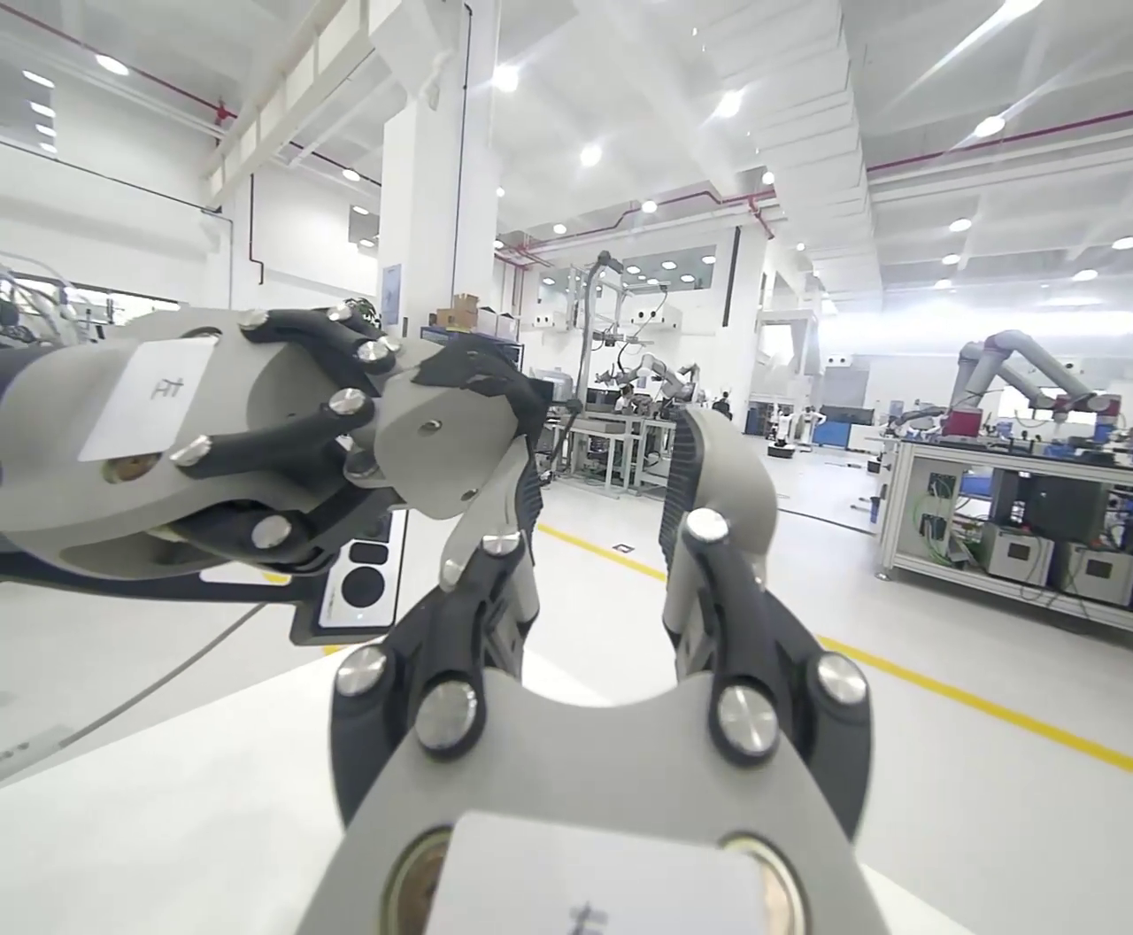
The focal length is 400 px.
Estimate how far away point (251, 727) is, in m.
0.377
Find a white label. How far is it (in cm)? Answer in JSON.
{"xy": [513, 875], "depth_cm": 4.2}
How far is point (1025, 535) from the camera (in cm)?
229.0
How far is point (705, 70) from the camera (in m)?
3.887
